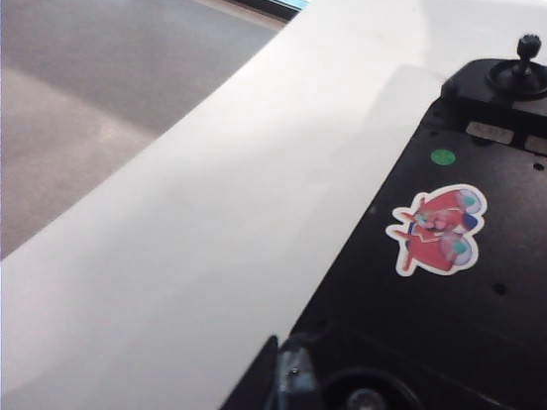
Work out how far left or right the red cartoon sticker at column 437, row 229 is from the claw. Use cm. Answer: Right: 4.9 cm
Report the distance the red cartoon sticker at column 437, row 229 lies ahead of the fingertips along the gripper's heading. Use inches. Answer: 2.7 in
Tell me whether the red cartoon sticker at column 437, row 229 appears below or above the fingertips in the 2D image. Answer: Above
